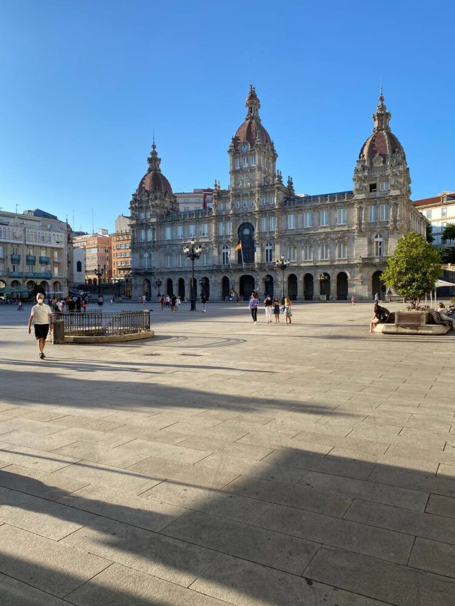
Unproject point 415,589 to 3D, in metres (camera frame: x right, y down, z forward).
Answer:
(1.14, 1.74, 2.68)

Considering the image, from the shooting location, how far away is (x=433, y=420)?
19.6ft

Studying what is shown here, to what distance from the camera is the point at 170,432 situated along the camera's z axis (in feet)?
18.2

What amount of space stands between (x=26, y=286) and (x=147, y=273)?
20.1 meters

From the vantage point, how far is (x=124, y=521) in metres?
3.45

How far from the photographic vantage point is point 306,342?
14.9 metres

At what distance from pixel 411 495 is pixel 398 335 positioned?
44.5 feet

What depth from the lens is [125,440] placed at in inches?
208

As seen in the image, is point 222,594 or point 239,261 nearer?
point 222,594

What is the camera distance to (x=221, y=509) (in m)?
3.65

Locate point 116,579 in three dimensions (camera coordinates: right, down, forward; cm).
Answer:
(-70, 174, 279)

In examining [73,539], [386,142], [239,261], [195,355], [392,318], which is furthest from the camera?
[239,261]

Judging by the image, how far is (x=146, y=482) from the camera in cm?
412

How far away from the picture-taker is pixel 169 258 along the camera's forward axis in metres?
75.2

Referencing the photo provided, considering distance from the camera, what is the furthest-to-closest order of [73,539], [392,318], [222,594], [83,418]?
1. [392,318]
2. [83,418]
3. [73,539]
4. [222,594]

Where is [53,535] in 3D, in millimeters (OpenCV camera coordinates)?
(-1291, 1722, 3269)

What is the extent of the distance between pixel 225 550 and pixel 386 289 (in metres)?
59.0

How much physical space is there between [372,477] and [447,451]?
47.7 inches

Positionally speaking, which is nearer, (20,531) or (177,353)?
(20,531)

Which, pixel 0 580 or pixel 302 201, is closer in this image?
pixel 0 580

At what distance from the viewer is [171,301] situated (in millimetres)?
39098

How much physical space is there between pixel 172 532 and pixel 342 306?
4244cm

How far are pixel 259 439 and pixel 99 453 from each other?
6.02ft
